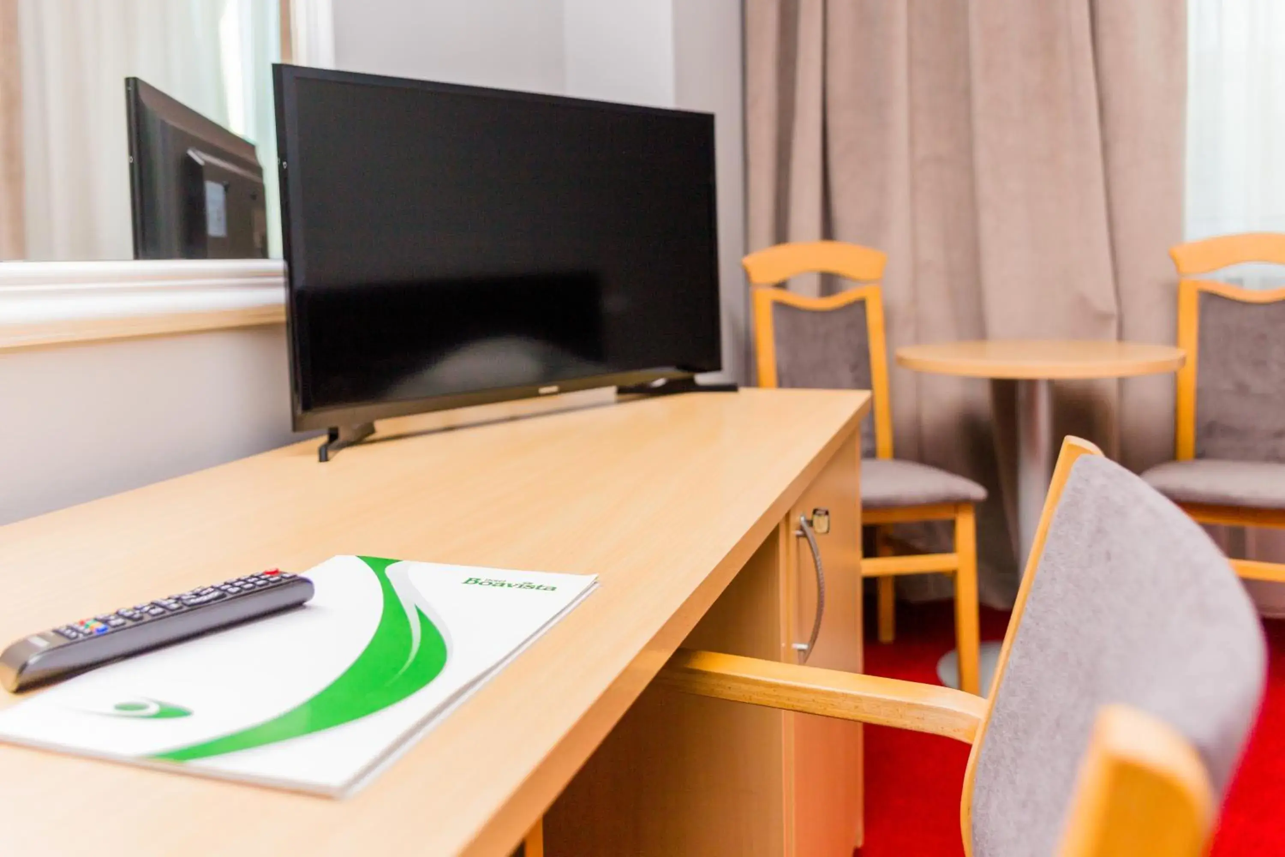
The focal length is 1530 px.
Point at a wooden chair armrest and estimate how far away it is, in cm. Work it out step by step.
Position in the image: (825, 693)
Endpoints: (663, 667), (982, 716)
Apparent span = √((982 − 663)² + (716 − 667)²) = 323 px
Real span ≈ 31.6 cm
Distance = focal length × real span / apparent span = 1530 × 31.6 / 323 = 149.7 cm
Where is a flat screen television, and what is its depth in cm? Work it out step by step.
Position in the image: (486, 243)
Endpoints: (285, 239), (713, 251)
Apparent span = √((713 − 285)² + (251 − 239)²) = 428 px
Real span ≈ 61.1 cm
Distance = focal length × real span / apparent span = 1530 × 61.1 / 428 = 218.4 cm
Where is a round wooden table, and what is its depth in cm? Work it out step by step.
Position in the image: (1033, 412)
Endpoints: (946, 681), (1059, 340)
Apparent span = √((1059 − 946)² + (681 − 340)²) = 359 px
Real span ≈ 72.1 cm
Distance = focal length × real span / apparent span = 1530 × 72.1 / 359 = 307.3 cm
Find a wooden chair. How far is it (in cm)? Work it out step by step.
Position in the image: (861, 365)
Endpoints: (788, 246), (977, 689)
Apparent span = √((977 − 788)² + (689 − 246)²) = 482 px
Real span ≈ 105.4 cm
Distance = focal length × real span / apparent span = 1530 × 105.4 / 482 = 334.6 cm
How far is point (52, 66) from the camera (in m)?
1.854
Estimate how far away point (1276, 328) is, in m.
3.132
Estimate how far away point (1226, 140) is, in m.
3.340
